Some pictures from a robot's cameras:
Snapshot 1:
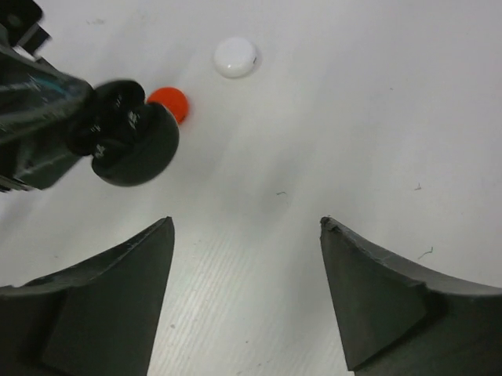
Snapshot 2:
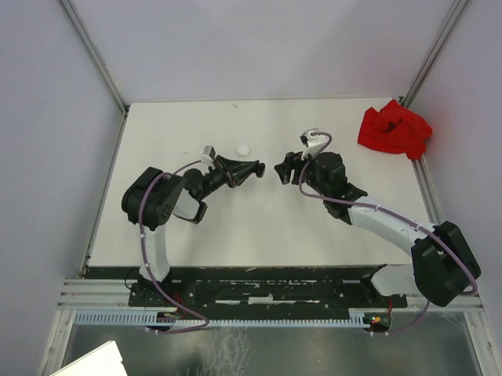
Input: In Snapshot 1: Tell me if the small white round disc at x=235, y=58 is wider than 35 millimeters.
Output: Yes.
